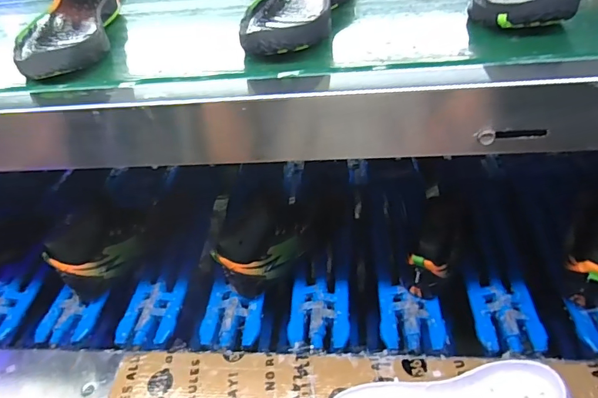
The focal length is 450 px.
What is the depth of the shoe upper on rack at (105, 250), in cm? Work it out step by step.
Edges: (152, 213), (74, 292)
Physical span ≈ 19.0 cm
Span in the image = √((152 - 74)² + (292 - 213)²) = 111 px
Depth = focal length · physical span / span in the image = 450 · 19.0 / 111 = 77.0 cm
